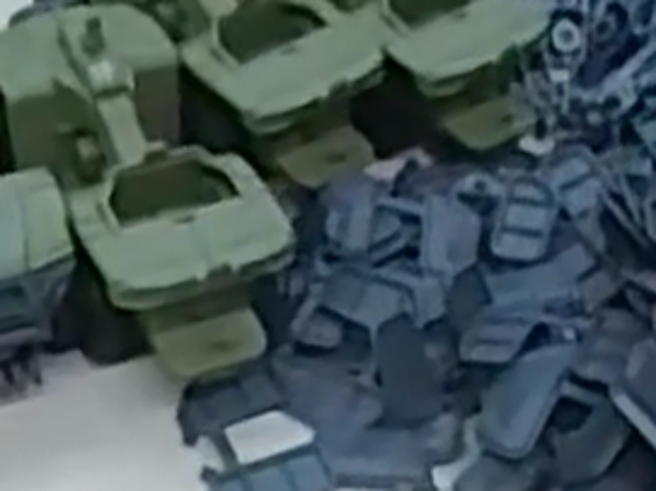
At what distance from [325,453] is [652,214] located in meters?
0.161

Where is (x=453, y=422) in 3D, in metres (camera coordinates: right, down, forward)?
(0.049, 0.069, 0.669)

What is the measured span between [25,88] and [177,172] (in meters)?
0.085

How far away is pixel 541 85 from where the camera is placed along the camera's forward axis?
0.796 m

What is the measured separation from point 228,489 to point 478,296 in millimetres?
133

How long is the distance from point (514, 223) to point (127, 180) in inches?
6.83

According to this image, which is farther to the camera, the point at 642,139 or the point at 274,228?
the point at 642,139

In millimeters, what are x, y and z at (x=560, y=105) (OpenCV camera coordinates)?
(107, -66, 791)

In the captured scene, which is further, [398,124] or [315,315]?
[398,124]

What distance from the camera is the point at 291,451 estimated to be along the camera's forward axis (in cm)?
64.8

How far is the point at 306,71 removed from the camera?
71.8 centimetres

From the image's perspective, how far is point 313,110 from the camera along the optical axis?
71.1 centimetres

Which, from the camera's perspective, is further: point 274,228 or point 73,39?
point 73,39

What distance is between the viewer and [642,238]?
0.676m

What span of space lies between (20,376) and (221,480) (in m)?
0.090

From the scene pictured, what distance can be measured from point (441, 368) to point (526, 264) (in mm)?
68

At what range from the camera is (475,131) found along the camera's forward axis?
2.500 feet

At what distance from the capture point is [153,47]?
2.374 ft

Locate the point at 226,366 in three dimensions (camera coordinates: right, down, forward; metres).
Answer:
(-0.040, 0.048, 0.658)

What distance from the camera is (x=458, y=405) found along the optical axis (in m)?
0.671

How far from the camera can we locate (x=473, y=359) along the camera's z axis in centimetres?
67.1
